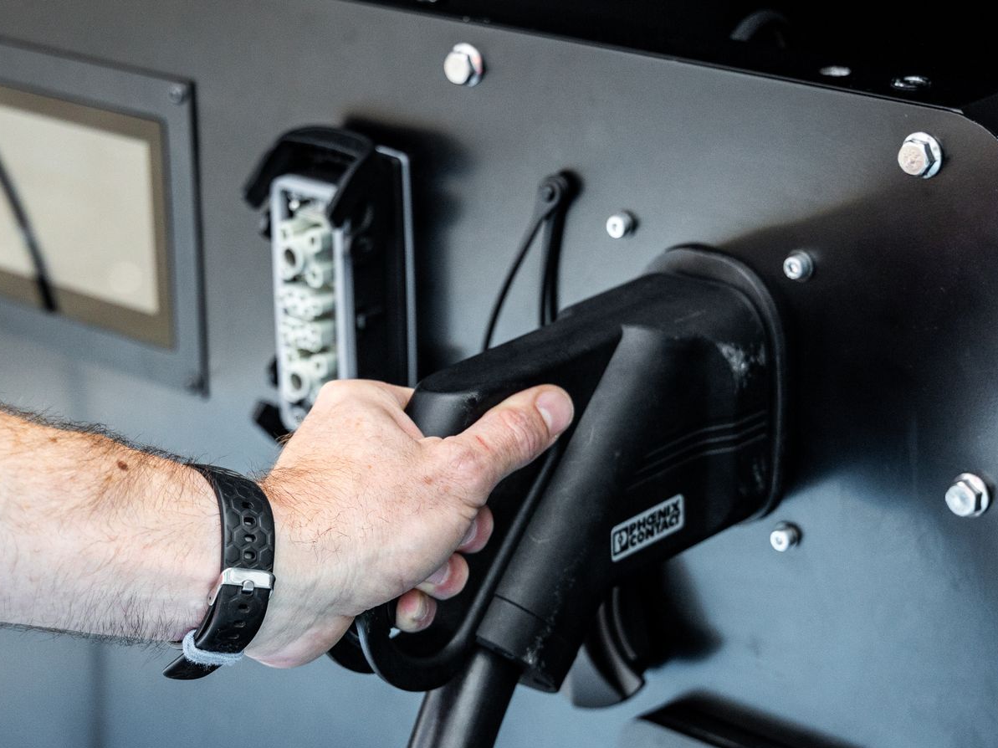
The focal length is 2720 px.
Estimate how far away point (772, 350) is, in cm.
101.5
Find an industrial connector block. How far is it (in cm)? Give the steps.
Location: (338, 262)
Endpoints: (331, 130), (341, 377)
Size in the image = sqrt((341 - 331)**2 + (377 - 130)**2) = 247 px
Real size ~ 10.2 cm
Depth = focal length * real size / size in the image = 2720 * 10.2 / 247 = 112.3 cm
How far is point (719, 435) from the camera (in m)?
1.005
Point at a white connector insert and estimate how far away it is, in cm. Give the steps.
Location: (308, 294)
Endpoints: (301, 176), (301, 419)
Size in the image = 419 - 176 = 243 px
Real size ~ 10.1 cm
Depth = focal length * real size / size in the image = 2720 * 10.1 / 243 = 113.1 cm
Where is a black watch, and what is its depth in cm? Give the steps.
Location: (233, 578)
Endpoints: (207, 674), (254, 480)
Size in the image = sqrt((254 - 207)**2 + (674 - 480)**2) = 200 px
Real size ~ 7.0 cm
Depth = focal length * real size / size in the image = 2720 * 7.0 / 200 = 95.2 cm
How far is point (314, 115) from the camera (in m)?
1.130
